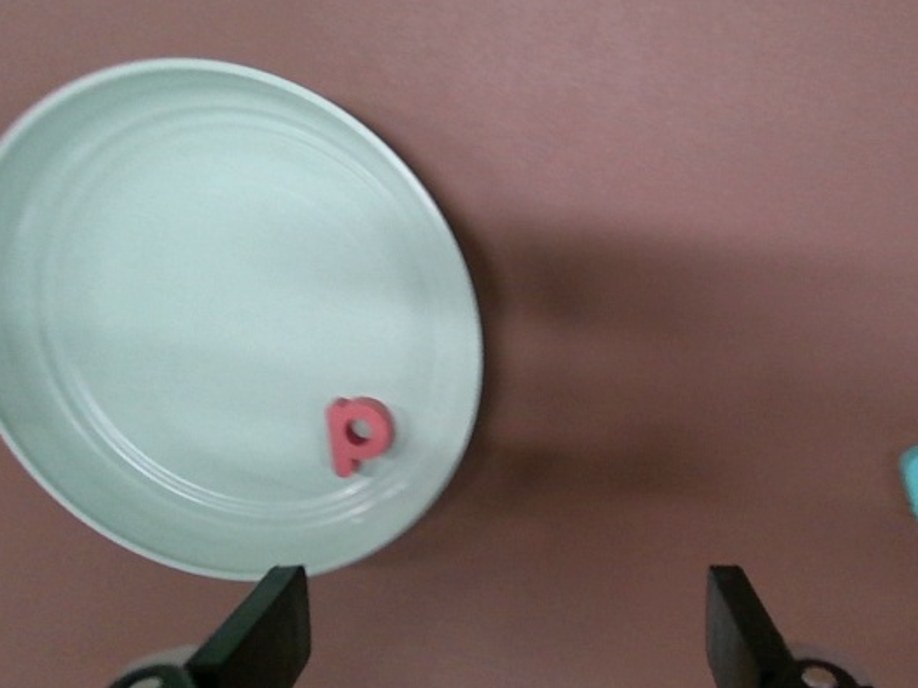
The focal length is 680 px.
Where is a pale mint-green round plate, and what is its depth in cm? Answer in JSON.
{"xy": [94, 246], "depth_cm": 26.3}
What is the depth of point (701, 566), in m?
0.29
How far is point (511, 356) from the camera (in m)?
0.27
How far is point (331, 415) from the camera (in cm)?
27.0
